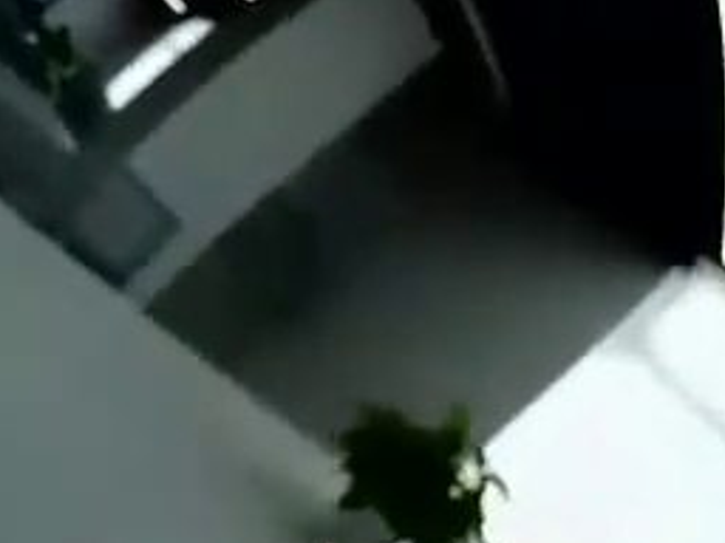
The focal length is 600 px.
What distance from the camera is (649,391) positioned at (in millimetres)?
2354

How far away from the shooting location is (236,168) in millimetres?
2877

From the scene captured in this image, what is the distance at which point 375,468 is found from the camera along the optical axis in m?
1.07

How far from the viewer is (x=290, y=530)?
0.95m

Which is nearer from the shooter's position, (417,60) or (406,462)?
(406,462)

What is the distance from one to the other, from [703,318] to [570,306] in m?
0.65

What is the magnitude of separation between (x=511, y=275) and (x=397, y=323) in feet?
2.02

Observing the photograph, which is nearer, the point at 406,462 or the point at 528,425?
the point at 406,462

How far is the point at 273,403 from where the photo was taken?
3.01m

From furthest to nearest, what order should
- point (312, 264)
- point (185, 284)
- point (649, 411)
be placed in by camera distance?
point (185, 284), point (312, 264), point (649, 411)

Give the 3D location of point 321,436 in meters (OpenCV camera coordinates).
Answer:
(-0.193, 0.791, 2.802)

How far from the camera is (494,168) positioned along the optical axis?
337.3cm

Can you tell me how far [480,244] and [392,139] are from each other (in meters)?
1.05

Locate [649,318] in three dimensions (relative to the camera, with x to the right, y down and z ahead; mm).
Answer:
(1318, 150, 2545)

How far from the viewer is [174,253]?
9.654 ft

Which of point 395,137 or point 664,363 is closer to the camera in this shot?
point 664,363

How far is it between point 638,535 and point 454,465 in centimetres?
143.9

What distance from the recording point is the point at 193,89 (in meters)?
2.62

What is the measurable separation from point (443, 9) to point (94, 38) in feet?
10.52

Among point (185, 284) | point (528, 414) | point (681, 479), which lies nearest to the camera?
point (681, 479)

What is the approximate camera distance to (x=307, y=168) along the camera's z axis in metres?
3.88

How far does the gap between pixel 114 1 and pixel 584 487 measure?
203.78 inches

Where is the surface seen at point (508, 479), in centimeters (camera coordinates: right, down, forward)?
(62.7, 84.4, 236.6)
